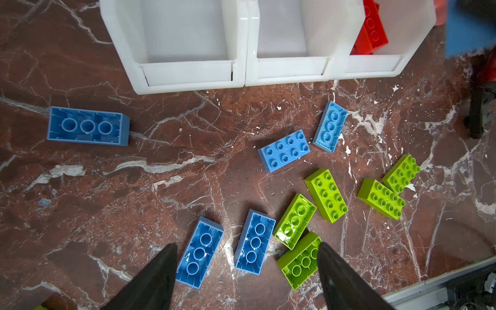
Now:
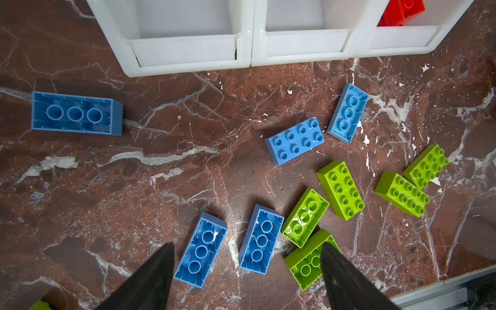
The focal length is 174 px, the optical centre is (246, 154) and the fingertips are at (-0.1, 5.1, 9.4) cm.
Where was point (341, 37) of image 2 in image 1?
[320, 63]
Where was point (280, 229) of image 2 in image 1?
[272, 232]
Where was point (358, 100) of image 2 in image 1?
[339, 115]
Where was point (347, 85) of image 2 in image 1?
[328, 102]
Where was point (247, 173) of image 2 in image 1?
[241, 180]
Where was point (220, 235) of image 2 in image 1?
[217, 238]
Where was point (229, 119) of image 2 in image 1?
[225, 131]
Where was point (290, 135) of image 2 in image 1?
[280, 145]
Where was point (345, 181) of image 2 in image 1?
[329, 187]
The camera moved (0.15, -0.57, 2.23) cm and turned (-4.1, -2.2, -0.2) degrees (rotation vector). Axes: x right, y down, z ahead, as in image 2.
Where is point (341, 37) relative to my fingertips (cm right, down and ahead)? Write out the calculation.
Match in image 1: (320, 63)
Lens distortion: small
Corrected for the turn = (320, 63) rotated by (4.1, 2.2, 0.2) degrees = (332, 45)
Disparity in x = 332 - 341 = -9 px, too small to triangulate
Depth by eye ≈ 18.4 cm
Right of the camera ≈ 10.0 cm
Down from the camera ≈ -11.7 cm
From the fingertips = (right, down, depth) - fingertips = (10.0, -11.7, 18.4) - (-0.1, 5.1, 9.4) = (10.1, -16.8, 9.0) cm
Between the fingers? no
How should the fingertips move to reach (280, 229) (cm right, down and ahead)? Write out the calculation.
Match in image 1: (272, 232)
Lens distortion: small
Corrected for the turn = (272, 232) rotated by (4.1, 2.2, 0.2) degrees = (278, 218)
Disparity in y = 218 - 229 = -11 px
Pixels from centre = 218 - 154 = 64 px
Depth = (focal length * move down - pixels from centre * move ahead) / disparity = (174 * (-0.57) - 64 * 2.23) / (-11) = (-99.18 - 142.72) / (-11) = -241.9 / (-11) = 22.0 cm
Right of the camera ≈ 4.3 cm
Down from the camera ≈ 8.9 cm
From the fingertips = (right, down, depth) - fingertips = (4.3, 8.9, 22.0) - (-0.1, 5.1, 9.4) = (4.4, 3.8, 12.6) cm
Between the fingers? no
